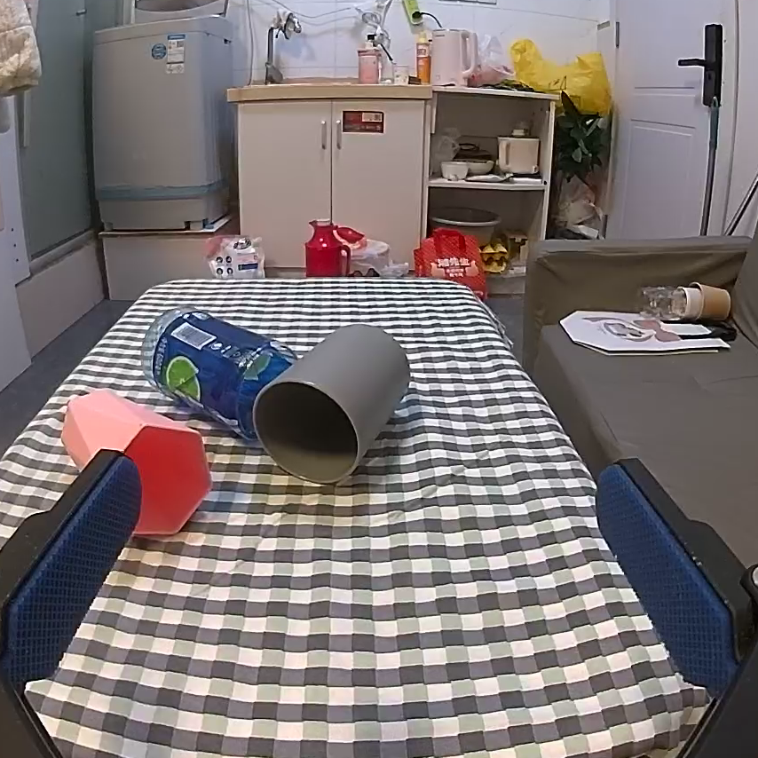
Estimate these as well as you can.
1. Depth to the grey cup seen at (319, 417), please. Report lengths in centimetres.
36.2
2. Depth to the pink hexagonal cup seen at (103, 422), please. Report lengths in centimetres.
27.4
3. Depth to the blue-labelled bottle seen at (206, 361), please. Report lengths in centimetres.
35.1
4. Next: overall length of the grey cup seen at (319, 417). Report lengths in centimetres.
11.3
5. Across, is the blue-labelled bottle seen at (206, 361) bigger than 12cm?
no
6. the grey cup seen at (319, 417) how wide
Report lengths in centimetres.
6.5
